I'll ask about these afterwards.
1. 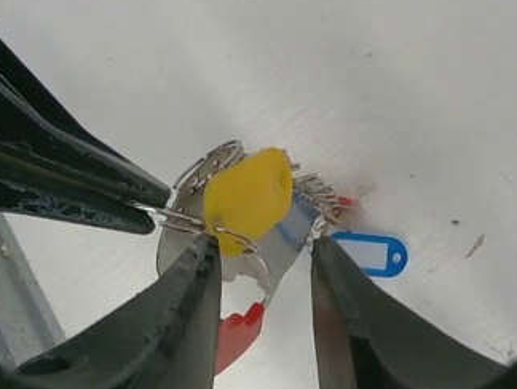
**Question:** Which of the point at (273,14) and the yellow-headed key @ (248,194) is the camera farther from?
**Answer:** the point at (273,14)

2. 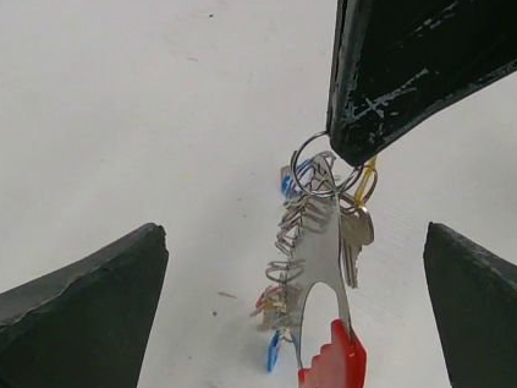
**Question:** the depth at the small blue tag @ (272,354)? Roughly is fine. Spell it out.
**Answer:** three hundred forty-seven millimetres

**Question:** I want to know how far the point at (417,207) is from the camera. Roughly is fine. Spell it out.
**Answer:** four hundred twelve millimetres

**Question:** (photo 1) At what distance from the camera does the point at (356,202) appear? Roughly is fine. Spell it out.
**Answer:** three hundred fifty-four millimetres

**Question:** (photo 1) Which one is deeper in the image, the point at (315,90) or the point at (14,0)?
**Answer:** the point at (14,0)

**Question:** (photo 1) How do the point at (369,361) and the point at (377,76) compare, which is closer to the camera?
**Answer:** the point at (369,361)

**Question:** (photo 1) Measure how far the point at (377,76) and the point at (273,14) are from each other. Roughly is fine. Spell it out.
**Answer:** seventy-nine millimetres

